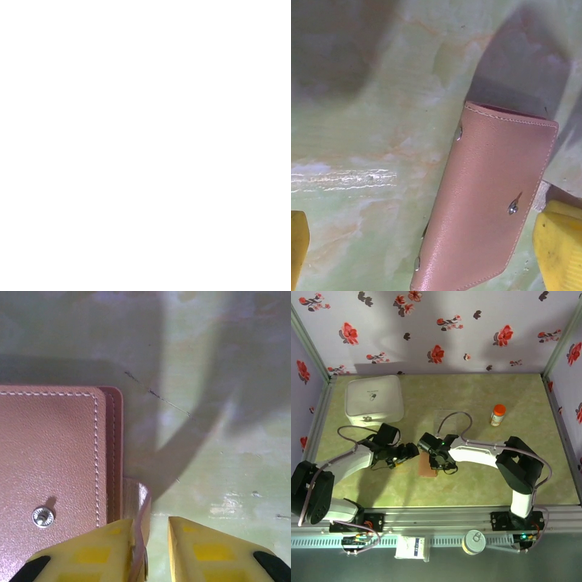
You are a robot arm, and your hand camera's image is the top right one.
Operator: What lateral offset do the fingertips have to make up to be aligned with the card holder @ column 486, row 193?
(A) 3.3 centimetres to the left
(B) 3.3 centimetres to the right
Robot: B
Operator: Looking down the gripper's axis, how far ahead of the tips is the card holder @ column 486, row 193?
(A) 8.6 centimetres
(B) 3.9 centimetres
(C) 1.8 centimetres
Robot: B
